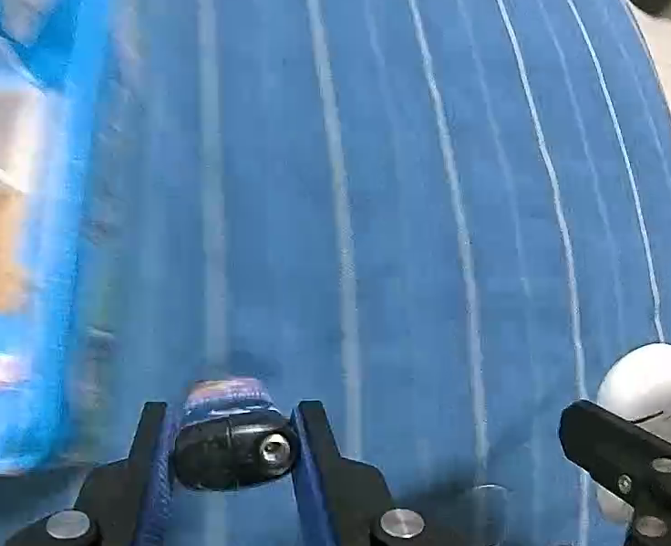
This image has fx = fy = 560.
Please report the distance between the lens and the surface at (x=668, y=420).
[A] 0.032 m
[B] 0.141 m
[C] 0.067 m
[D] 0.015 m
B

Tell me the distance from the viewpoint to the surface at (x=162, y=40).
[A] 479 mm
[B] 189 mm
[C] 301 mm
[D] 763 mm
C

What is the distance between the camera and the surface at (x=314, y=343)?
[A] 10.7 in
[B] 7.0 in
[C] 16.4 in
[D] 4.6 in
A

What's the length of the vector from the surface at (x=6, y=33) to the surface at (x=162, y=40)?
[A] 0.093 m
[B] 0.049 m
A

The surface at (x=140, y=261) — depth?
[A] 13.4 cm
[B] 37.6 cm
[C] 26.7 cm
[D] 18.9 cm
C

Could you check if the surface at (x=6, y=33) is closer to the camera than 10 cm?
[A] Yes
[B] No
B

